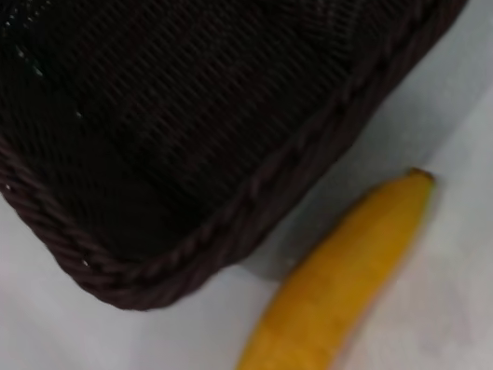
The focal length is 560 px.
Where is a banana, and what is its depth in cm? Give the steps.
Location: (341, 280)
Edges: (309, 255), (373, 299)
Apparent size = sqrt((373 - 309)**2 + (299 - 255)**2) = 78 px
Actual size ~ 3.5 cm
Distance from the camera = focal length * actual size / apparent size = 560 * 3.5 / 78 = 25.1 cm
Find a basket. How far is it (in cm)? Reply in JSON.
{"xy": [184, 81], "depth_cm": 33.8}
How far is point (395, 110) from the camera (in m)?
0.319
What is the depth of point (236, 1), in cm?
34.5
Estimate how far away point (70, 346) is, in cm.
32.3
